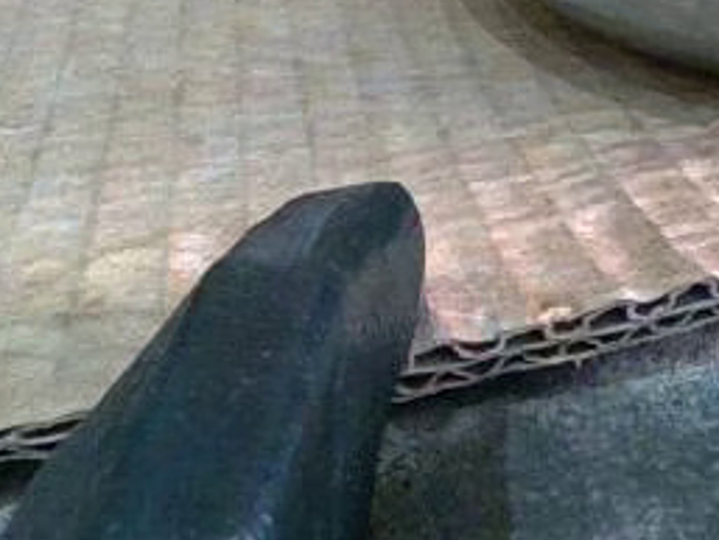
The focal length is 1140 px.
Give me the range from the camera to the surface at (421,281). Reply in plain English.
From the viewpoint of this photo, the surface at (421,281) is 111 mm away.
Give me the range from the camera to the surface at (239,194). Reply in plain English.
From the viewpoint of this photo, the surface at (239,194) is 138 mm away.
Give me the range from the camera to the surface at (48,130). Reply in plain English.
From the viewpoint of this photo, the surface at (48,130) is 157 mm away.
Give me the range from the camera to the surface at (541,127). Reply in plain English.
From the viewpoint of this photo, the surface at (541,127) is 144 mm away.
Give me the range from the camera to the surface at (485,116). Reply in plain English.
From the viewpoint of this photo, the surface at (485,116) is 148 mm away.
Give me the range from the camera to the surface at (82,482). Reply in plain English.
From the viewpoint of this photo, the surface at (82,482) is 72 mm away.
